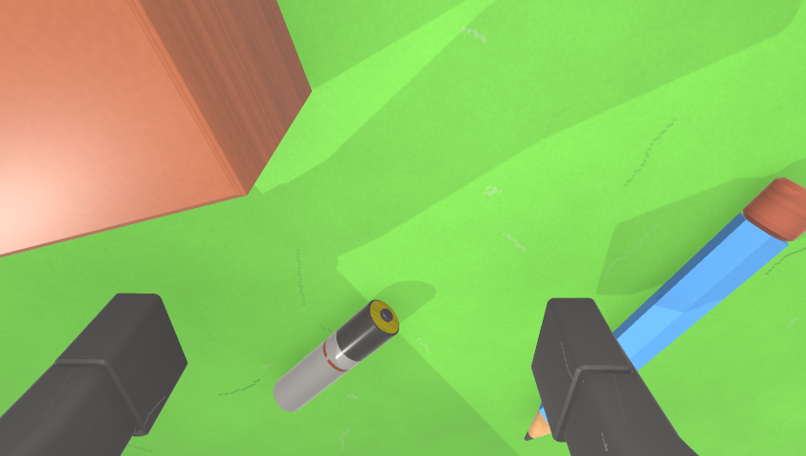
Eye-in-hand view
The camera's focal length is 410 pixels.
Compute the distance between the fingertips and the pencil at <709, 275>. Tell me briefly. Distance from the fingertips to the pencil at <709, 275>: 8.1 cm.
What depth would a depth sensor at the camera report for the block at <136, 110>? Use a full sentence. Looking through the camera, the block at <136, 110> is about 3.8 cm away.
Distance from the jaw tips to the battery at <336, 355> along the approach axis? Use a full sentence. The remaining forward travel before the fingers are even with the battery at <336, 355> is 0.5 cm.
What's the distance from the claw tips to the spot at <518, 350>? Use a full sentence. The gap between the jaw tips and the spot at <518, 350> is about 5.3 cm.
